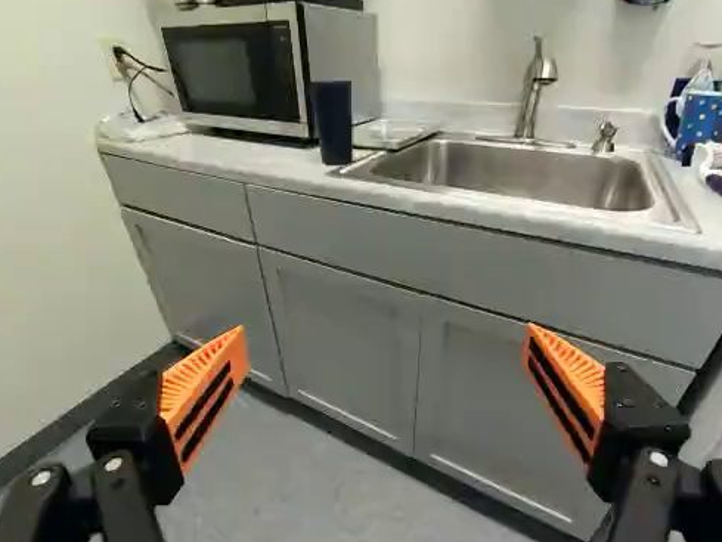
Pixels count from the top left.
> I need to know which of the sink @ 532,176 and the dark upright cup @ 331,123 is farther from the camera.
The sink
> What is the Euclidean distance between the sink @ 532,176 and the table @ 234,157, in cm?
72.2 centimetres
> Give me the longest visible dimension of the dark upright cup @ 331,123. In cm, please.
15.7 centimetres
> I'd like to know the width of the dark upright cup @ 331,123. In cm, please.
7.4 centimetres
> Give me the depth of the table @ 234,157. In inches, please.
32.1 inches
